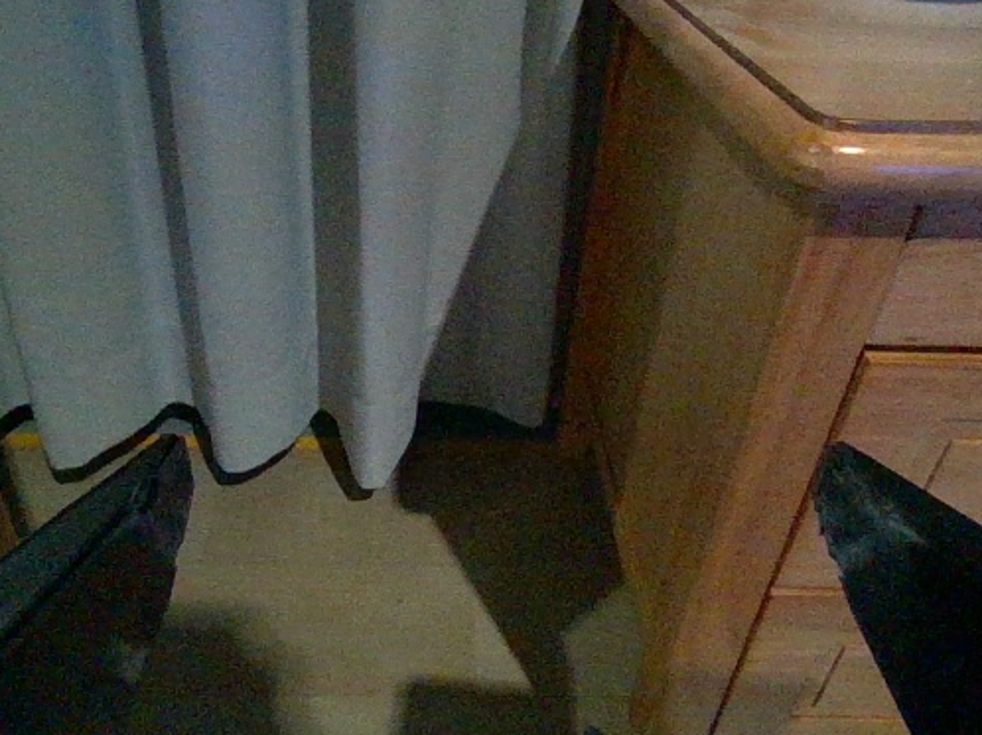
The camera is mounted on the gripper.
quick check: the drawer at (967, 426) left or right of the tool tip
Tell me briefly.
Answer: The drawer at (967, 426)? right.
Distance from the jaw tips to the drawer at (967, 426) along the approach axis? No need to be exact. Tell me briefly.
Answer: Still 18cm.
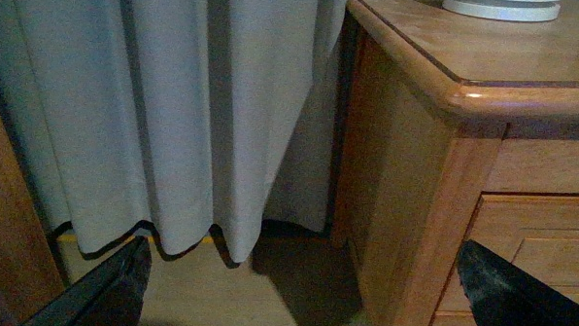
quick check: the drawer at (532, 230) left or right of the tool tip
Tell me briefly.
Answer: The drawer at (532, 230)? right.
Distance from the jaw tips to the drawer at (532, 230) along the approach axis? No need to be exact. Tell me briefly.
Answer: Still 18cm.
